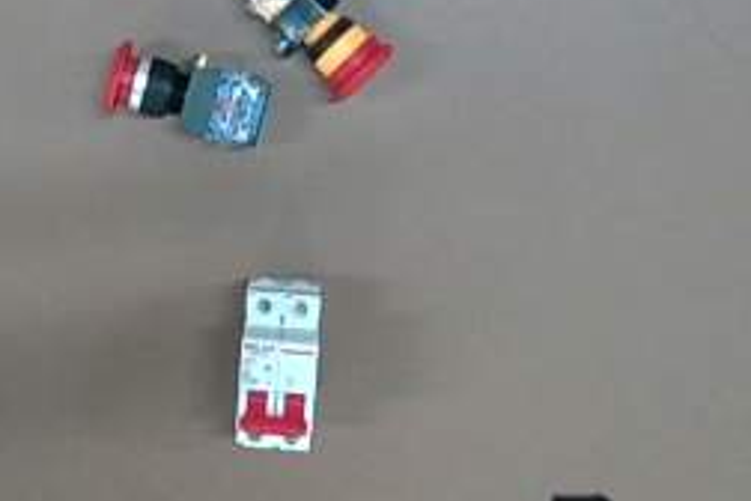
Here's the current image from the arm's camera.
From one end to the other, the white circuit breaker seen at (284, 305) is roughly 3.0 inches.
The breadth of the white circuit breaker seen at (284, 305) is about 1.3 inches.
